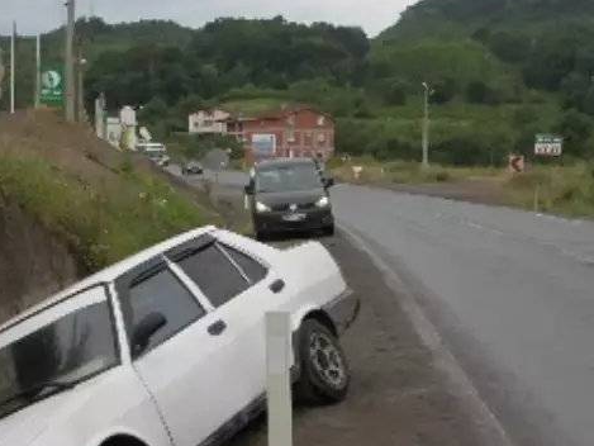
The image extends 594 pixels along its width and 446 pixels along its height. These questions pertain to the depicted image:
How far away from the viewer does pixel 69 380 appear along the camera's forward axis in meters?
8.34

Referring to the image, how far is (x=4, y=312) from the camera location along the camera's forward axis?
48.1 ft

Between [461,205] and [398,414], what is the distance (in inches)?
1712

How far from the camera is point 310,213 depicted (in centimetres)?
3218

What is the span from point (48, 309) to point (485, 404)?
10.2ft

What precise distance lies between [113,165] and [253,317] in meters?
27.9

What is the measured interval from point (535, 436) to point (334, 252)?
17.7 m

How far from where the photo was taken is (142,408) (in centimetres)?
810

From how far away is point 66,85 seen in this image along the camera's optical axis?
49373 mm

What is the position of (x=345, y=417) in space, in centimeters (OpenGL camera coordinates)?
(32, -131, -1011)

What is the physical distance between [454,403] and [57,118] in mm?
33076

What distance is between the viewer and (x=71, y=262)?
17957 mm

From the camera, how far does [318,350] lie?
10.6 meters

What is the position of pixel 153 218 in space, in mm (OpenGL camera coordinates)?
(-2364, 66, -25095)

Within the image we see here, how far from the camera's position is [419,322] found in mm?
15361

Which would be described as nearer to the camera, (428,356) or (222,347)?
(222,347)

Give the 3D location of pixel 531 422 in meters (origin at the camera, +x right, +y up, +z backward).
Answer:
(1.51, -1.29, -9.63)

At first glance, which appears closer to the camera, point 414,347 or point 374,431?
point 374,431

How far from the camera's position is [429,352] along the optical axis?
42.6 feet

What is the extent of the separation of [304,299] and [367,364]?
1932 mm
